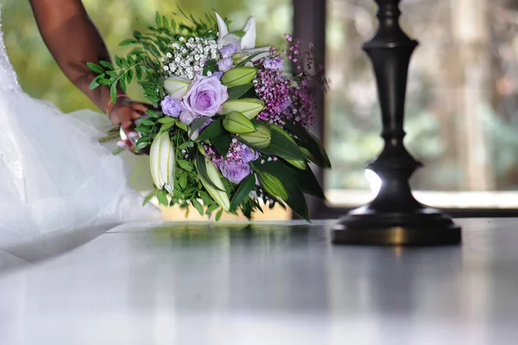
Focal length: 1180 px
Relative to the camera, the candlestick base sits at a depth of 1.64 m.
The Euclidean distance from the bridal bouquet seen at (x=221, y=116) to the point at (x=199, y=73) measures 0.08 m.
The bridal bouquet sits 1.84 m from the camera.
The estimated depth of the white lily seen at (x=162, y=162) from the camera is 1.82 m.
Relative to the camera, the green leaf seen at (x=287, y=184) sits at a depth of 1.87 m.
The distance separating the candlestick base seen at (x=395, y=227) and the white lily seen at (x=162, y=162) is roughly 0.39 m.
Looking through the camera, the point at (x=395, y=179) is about 1.65 m away.
